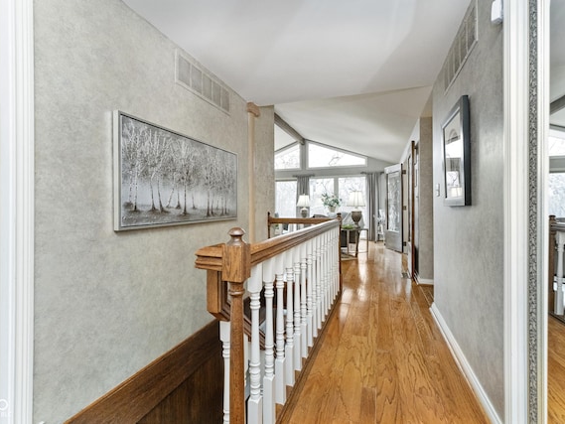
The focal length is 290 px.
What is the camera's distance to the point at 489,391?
136 centimetres

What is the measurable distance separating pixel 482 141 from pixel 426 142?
2.51m

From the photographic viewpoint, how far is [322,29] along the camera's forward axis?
1.86 meters

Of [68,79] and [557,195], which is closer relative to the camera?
[557,195]

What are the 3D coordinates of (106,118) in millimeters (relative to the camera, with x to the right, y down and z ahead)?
(-964, -513, 1602)

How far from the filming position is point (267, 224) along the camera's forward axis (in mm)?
3779

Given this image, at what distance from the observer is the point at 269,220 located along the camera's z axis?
150 inches

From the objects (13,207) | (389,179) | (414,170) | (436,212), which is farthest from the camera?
(389,179)

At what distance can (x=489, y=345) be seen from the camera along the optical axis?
4.51 ft

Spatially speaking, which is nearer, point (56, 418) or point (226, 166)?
point (56, 418)

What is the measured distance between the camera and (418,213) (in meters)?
3.87

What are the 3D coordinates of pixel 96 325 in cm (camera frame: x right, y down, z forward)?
(-98, 60, 154)

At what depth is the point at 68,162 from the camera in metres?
1.40

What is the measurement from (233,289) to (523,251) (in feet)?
3.66

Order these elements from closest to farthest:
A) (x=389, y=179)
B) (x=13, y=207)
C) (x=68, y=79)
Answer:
(x=13, y=207), (x=68, y=79), (x=389, y=179)

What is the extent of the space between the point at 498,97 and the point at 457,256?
42.7 inches

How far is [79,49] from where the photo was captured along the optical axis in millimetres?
1445

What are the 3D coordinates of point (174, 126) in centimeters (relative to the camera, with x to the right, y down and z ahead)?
(-78, -62, 210)

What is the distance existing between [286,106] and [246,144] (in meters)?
2.39

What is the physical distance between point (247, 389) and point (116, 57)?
2330mm

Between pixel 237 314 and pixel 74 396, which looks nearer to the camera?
pixel 237 314

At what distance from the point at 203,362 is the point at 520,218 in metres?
2.39

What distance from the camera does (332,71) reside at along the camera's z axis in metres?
2.43
